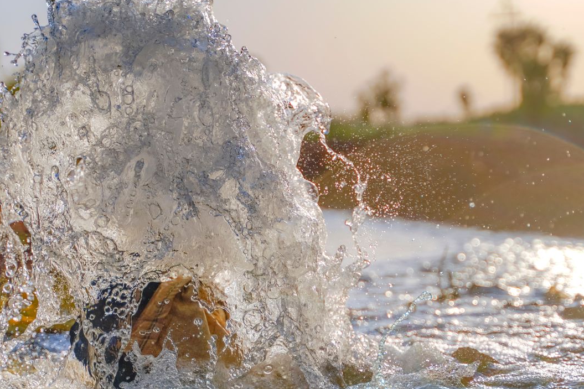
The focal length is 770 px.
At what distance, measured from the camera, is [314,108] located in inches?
168

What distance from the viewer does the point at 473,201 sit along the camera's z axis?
13077 mm

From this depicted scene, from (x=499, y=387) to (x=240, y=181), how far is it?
1513mm

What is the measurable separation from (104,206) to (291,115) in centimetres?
112

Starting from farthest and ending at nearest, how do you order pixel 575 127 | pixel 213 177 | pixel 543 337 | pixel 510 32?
pixel 510 32
pixel 575 127
pixel 543 337
pixel 213 177

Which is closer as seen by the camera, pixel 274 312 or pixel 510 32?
pixel 274 312

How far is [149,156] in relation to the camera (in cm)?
362

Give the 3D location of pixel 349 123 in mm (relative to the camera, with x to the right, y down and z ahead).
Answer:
(936, -1145, 12360)

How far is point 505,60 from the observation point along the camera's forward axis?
979 inches

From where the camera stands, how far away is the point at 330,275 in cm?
387

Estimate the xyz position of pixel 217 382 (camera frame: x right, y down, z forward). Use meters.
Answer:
(-0.33, 0.83, 3.41)

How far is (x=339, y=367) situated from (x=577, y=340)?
1.70m

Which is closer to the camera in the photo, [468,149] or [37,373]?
[37,373]

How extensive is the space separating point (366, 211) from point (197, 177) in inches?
72.6

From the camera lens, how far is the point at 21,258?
4.23 meters

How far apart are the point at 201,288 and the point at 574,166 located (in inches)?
475

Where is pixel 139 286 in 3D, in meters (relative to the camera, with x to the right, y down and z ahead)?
(-0.72, 0.44, 3.69)

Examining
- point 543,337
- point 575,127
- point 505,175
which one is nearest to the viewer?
point 543,337

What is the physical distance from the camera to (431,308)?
5680 millimetres

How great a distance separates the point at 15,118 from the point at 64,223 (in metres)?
0.60

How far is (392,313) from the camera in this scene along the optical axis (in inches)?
217

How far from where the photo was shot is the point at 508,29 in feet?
81.4

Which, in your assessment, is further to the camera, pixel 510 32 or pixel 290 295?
pixel 510 32
